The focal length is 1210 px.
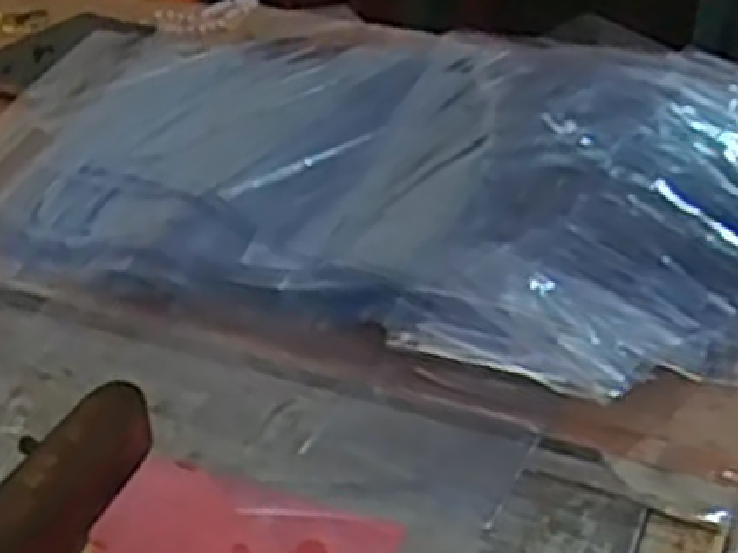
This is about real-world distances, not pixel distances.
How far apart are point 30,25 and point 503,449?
630 mm

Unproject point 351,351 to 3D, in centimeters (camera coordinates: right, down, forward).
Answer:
(-0.9, 3.9, 62.5)

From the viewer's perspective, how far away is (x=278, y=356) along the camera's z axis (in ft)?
2.087

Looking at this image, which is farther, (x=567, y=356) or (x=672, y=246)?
(x=672, y=246)

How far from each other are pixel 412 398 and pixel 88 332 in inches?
7.25

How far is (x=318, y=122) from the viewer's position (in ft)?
2.676

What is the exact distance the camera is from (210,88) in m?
0.865

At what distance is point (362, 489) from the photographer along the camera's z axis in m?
0.556

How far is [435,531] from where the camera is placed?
1.770 feet

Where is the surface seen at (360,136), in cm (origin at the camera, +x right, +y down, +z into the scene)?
(-0.6, -9.1, 80.0)

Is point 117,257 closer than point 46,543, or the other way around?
point 46,543

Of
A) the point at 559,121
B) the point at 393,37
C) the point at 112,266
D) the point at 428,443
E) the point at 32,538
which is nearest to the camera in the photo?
the point at 32,538

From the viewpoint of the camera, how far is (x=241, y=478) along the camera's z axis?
561 mm

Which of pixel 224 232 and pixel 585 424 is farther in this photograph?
pixel 224 232

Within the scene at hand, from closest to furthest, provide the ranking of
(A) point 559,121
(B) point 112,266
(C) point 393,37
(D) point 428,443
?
(D) point 428,443
(B) point 112,266
(A) point 559,121
(C) point 393,37

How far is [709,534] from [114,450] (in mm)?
271

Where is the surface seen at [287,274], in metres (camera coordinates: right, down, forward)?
(-0.045, -0.001, 0.666)

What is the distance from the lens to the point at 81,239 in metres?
0.691

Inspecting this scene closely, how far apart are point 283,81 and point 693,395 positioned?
40.0 cm

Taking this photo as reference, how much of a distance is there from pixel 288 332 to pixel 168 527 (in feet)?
0.486

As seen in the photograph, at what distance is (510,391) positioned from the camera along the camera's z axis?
24.15 inches

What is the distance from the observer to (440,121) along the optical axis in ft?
2.744
